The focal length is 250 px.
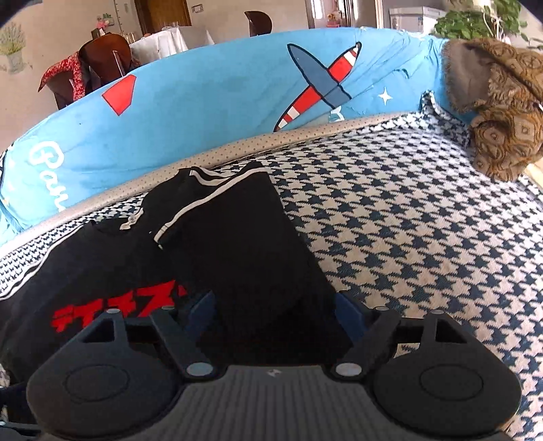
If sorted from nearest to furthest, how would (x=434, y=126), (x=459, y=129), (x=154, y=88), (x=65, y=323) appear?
1. (x=65, y=323)
2. (x=154, y=88)
3. (x=459, y=129)
4. (x=434, y=126)

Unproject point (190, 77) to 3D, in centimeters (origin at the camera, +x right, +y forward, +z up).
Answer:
(-11.8, 29.4, 22.5)

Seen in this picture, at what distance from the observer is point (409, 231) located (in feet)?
0.68

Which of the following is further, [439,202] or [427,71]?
[427,71]

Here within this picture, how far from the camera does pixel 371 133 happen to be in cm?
34.5

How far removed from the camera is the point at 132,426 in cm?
3.3

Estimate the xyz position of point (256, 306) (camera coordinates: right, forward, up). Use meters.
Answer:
(-0.012, 0.172, -0.049)

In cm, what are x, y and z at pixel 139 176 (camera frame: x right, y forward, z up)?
(-19.9, 33.2, 8.8)

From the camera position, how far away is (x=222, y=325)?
0.558ft

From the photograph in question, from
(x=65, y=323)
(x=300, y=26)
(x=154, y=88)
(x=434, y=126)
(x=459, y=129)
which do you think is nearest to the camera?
(x=65, y=323)

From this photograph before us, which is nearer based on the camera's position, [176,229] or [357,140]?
[176,229]

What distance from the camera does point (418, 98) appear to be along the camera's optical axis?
0.35 metres

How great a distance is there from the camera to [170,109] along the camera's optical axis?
0.31 metres

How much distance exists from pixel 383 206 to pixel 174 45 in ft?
5.87

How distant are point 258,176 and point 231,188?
0.100ft

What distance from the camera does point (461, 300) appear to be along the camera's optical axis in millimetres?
152

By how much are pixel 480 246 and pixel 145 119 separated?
43.9cm

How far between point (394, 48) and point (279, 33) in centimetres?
19.9

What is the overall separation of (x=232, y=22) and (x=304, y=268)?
102.04 inches

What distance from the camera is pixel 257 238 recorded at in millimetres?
212

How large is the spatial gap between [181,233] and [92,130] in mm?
258

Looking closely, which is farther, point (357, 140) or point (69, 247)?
point (357, 140)

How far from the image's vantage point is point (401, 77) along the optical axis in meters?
0.33
